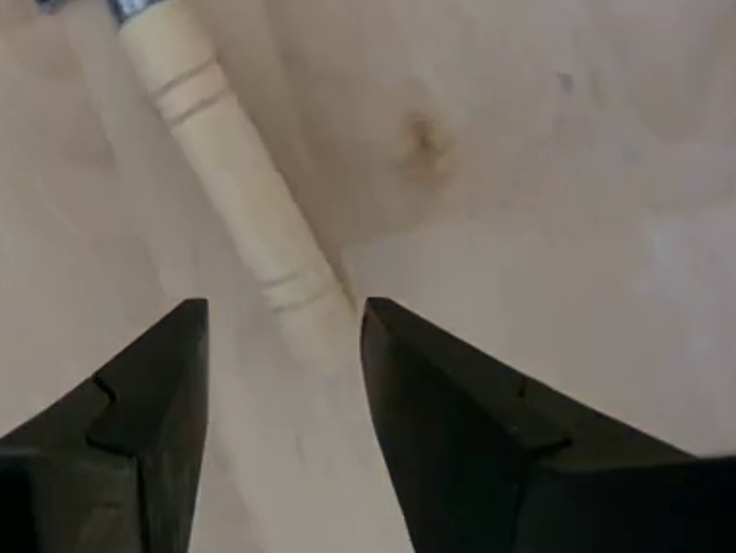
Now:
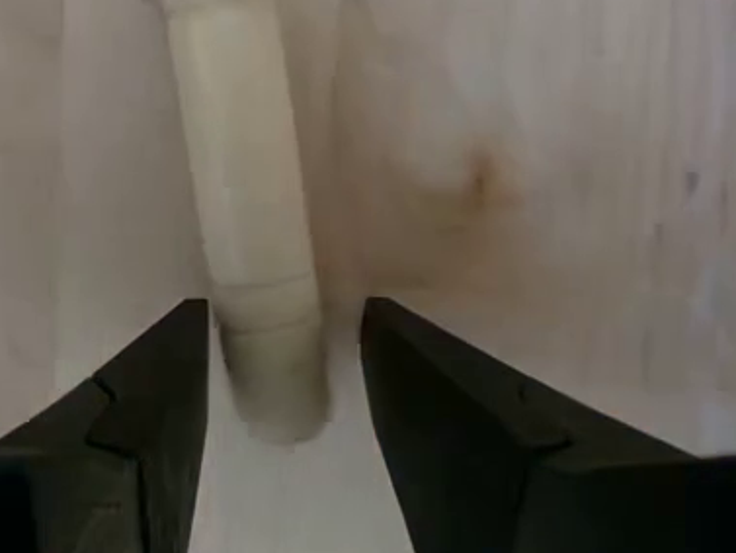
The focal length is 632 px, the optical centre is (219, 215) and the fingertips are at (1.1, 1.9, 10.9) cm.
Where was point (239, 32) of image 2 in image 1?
[218, 122]
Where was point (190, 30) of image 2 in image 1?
[186, 128]
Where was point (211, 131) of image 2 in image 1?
[224, 193]
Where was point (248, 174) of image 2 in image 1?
[259, 213]
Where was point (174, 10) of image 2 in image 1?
[172, 121]
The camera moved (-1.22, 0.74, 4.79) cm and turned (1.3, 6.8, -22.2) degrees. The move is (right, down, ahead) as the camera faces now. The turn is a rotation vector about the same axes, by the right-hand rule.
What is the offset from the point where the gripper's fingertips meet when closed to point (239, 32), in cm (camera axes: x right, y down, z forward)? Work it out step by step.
In image 1: (218, 122)
Lens distortion: small
Corrected for the turn = (218, 122) rotated by (-1.3, -6.8, 22.2) degrees = (177, 128)
Parallax in y = 128 - 32 = 96 px
Pixels from centre = 128 - 215 = -87 px
Depth = (focal length × move down - pixels from centre × move ahead) / parallax = (632 × 0.74 - (-87) × 4.79) / 96 = (467.68 - (-416.73)) / 96 = 884.41 / 96 = 9.2 cm
Right of the camera = (x - centre x) × depth / focal length = (239 - 219) × 9.2 / 632 = 0.3 cm
Down from the camera = (y - centre y) × depth / focal length = (32 - 215) × 9.2 / 632 = -2.7 cm
From the fingertips = (right, down, depth) - fingertips = (0.3, -2.7, 9.2) - (1.1, 1.9, 10.9) = (-0.8, -4.6, -1.7) cm
Between the fingers? no
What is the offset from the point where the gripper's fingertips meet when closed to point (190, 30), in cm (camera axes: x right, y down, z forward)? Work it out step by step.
In image 1: (186, 128)
Lens distortion: small
Corrected for the turn = (186, 128) rotated by (-1.3, -6.8, 22.2) degrees = (145, 121)
Parallax in y = 121 - 30 = 91 px
Pixels from centre = 121 - 215 = -94 px
Depth = (focal length × move down - pixels from centre × move ahead) / parallax = (632 × 0.74 - (-94) × 4.79) / 91 = (467.68 - (-450.26)) / 91 = 917.94 / 91 = 10.1 cm
Right of the camera = (x - centre x) × depth / focal length = (190 - 219) × 10.1 / 632 = -0.5 cm
Down from the camera = (y - centre y) × depth / focal length = (30 - 215) × 10.1 / 632 = -3.0 cm
From the fingertips = (right, down, depth) - fingertips = (-0.5, -3.0, 10.1) - (1.1, 1.9, 10.9) = (-1.6, -4.9, -0.8) cm
Between the fingers? no
